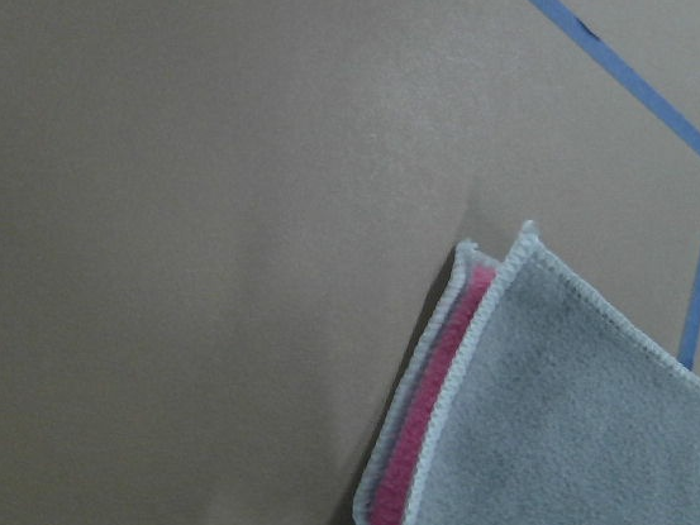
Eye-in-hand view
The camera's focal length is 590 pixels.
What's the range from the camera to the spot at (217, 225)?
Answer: 15.9 cm
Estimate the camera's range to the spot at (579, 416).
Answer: 20.4 cm
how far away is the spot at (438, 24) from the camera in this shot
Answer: 19.9 cm
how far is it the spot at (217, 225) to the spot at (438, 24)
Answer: 10.4 cm
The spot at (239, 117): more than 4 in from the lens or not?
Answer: Yes
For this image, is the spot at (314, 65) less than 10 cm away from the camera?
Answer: No
